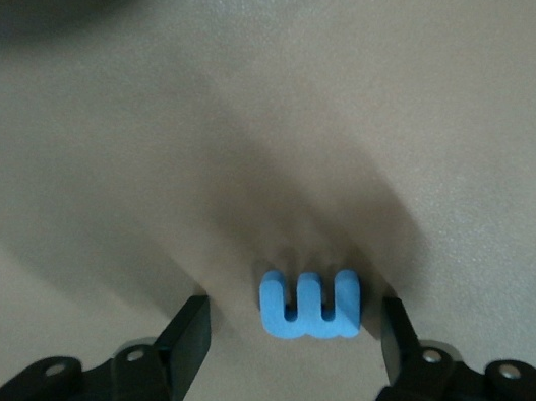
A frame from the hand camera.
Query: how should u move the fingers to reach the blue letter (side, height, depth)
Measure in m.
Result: About 0.006 metres to the right, 0.018 metres up and 0.019 metres back.
